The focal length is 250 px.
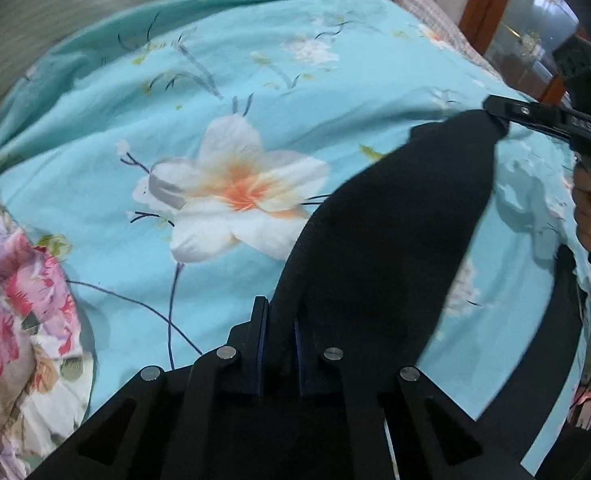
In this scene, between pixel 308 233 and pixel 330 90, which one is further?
pixel 330 90

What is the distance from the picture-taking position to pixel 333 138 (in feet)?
0.535

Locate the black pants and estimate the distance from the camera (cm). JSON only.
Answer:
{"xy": [398, 228], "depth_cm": 14.1}

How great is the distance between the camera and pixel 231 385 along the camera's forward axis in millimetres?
64

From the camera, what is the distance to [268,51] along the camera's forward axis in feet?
0.675

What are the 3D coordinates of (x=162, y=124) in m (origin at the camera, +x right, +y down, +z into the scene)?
(-0.081, -0.072, 0.127)

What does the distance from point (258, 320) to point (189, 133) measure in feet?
0.376

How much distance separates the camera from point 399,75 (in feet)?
0.737

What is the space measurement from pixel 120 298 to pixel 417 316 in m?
0.170

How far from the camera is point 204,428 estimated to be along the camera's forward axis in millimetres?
45

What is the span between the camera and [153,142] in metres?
0.124

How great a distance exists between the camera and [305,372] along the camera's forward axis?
71 mm

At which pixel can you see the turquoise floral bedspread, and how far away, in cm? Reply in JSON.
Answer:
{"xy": [163, 131], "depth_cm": 12.6}

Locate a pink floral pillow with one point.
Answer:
(10, 313)

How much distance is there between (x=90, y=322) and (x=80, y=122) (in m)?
0.138

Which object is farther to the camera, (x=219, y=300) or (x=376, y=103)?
(x=376, y=103)

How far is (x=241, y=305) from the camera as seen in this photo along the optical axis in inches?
4.82

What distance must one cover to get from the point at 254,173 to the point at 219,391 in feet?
0.393

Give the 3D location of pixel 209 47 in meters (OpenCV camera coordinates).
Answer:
(-0.077, -0.181, 0.171)
